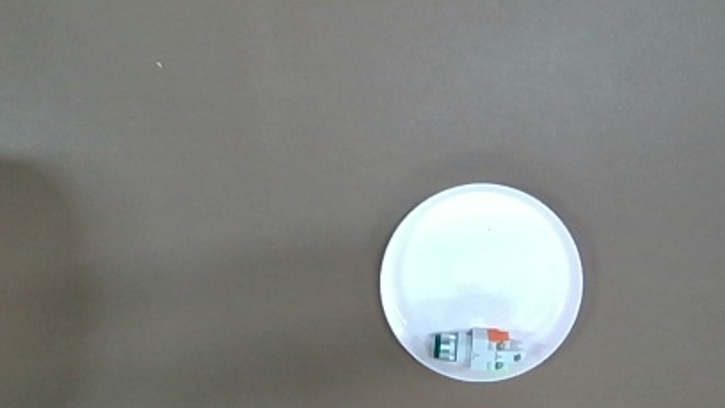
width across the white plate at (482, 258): 185 mm
